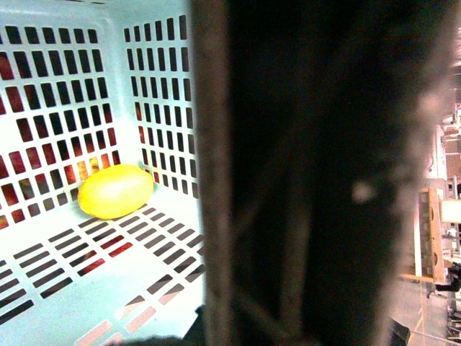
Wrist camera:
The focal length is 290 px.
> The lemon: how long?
close to 84 mm
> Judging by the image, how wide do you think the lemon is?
Looks like 57 mm.
